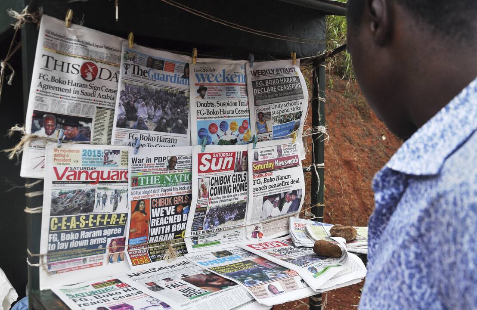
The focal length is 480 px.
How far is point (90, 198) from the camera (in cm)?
121.3
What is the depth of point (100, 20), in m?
1.189
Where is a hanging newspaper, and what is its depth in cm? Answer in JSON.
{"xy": [70, 89], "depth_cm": 116.8}
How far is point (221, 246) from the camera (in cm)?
147.4
